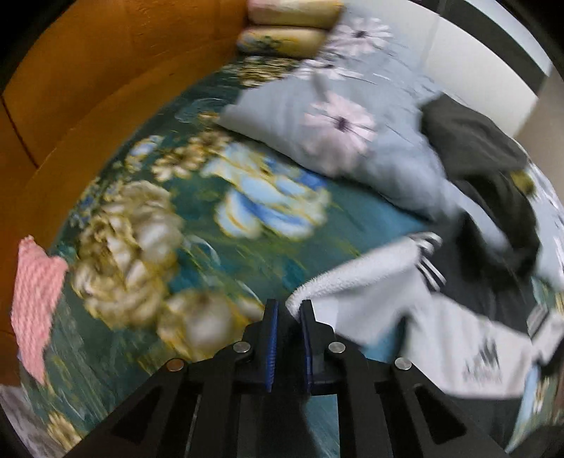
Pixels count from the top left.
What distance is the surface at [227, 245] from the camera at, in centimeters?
28.2 cm
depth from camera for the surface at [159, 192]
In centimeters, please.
31.3 cm
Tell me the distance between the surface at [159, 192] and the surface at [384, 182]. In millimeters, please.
376 mm
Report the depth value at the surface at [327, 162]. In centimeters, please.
34.3 cm
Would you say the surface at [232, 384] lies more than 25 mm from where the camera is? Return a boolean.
True
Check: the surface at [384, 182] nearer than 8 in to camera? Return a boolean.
False
